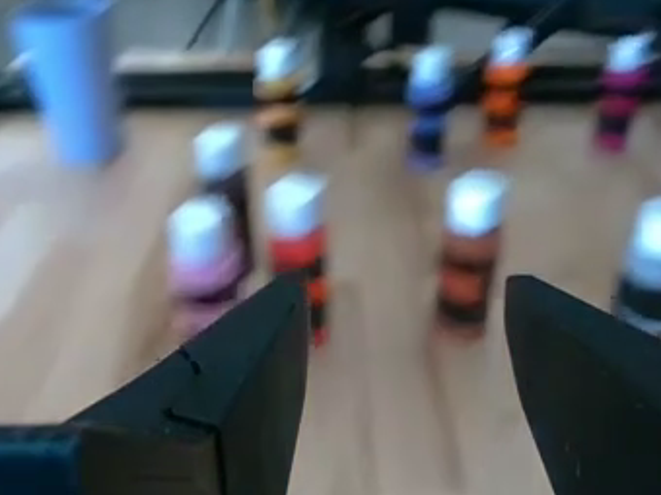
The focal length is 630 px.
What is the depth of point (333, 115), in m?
0.645
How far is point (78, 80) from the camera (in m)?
0.515
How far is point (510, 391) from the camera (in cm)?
34.0
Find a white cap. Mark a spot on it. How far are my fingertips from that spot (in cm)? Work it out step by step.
Where the fingertips would meet: pixel (410, 298), depth ≈ 11.0 cm
White cap: pixel (477, 193), depth ≈ 32.8 cm
Forward = object depth - fingertip depth = 32.8 - 11.0 = 21.8 cm
Right of the fingertips ≈ 5.5 cm
Down from the fingertips ≈ -1.7 cm
Total distance = √(forward² + right² + down²) = √(21.8² + 5.5² + (-1.7)²) = 22.5 cm
